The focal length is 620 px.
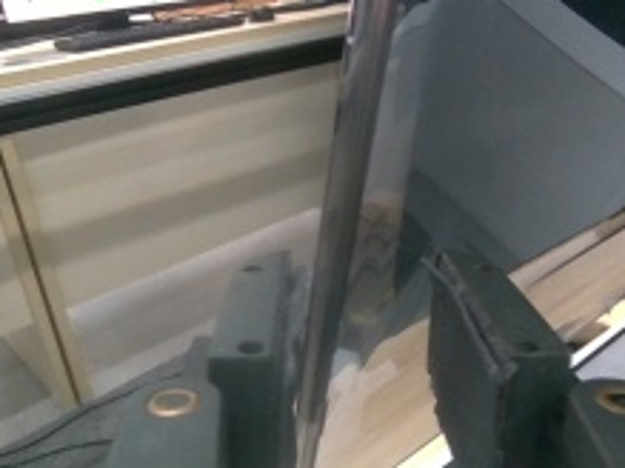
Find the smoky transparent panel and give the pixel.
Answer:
[495, 149]

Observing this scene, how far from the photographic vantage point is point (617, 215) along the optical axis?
0.556 feet

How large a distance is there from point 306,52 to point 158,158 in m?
0.451

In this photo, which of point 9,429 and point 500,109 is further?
point 9,429

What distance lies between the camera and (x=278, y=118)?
154.3 centimetres

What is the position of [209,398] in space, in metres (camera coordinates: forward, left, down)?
(0.069, 0.012, 0.019)

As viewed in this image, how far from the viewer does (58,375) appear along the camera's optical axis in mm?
1344

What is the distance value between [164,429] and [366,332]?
4.2 cm

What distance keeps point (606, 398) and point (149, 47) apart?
1.330 metres

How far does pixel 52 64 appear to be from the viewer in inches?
45.34

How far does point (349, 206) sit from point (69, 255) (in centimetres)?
130.8

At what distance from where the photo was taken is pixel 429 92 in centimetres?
9.5

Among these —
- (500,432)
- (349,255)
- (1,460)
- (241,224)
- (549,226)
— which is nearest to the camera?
(500,432)

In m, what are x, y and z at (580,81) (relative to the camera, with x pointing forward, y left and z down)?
(0.132, -0.056, -0.032)

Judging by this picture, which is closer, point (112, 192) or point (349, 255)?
point (349, 255)

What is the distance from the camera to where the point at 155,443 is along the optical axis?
6.2cm

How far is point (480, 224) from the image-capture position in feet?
0.399

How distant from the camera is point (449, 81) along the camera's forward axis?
0.097m
